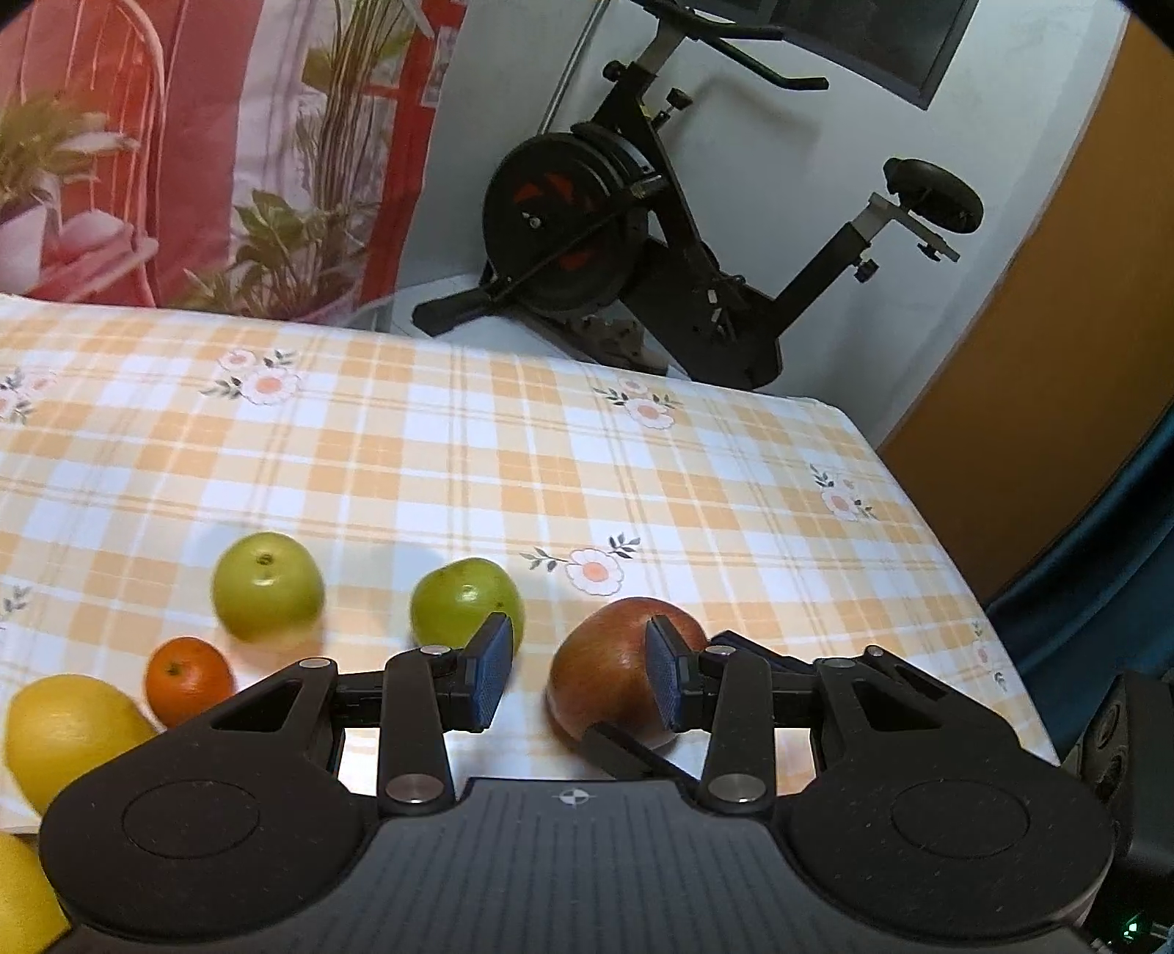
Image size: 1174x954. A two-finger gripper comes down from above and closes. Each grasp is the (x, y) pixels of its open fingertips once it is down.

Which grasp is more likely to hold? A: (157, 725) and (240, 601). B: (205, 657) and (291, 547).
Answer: B

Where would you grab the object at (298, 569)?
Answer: [[196, 630], [348, 594]]

